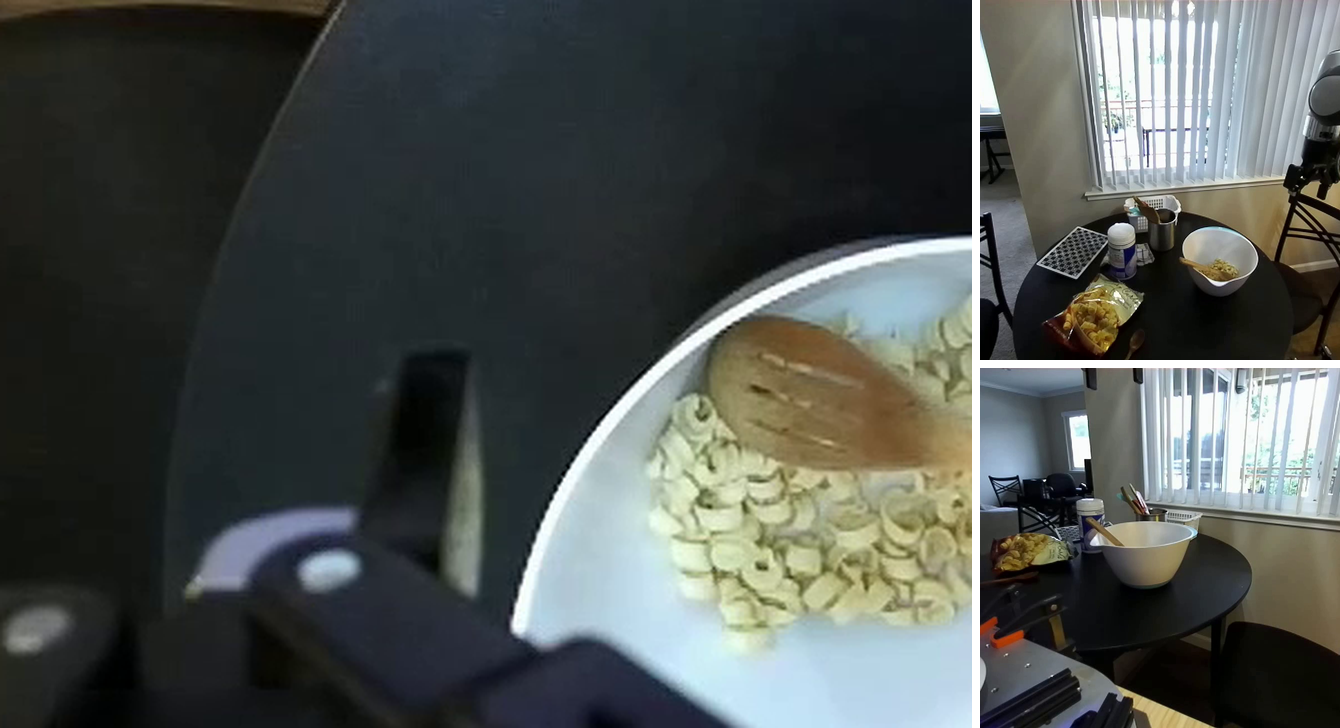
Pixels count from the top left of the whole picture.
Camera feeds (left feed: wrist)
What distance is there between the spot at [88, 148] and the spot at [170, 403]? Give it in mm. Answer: ~167mm
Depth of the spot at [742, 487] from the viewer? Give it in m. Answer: Close to 0.67m.
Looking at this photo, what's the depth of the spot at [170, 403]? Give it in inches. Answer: About 41in from the camera.
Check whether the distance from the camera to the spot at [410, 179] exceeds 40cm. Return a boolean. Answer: True
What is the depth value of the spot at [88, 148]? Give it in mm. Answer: Around 980mm.
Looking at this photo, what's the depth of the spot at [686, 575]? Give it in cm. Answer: I'd say 68cm.
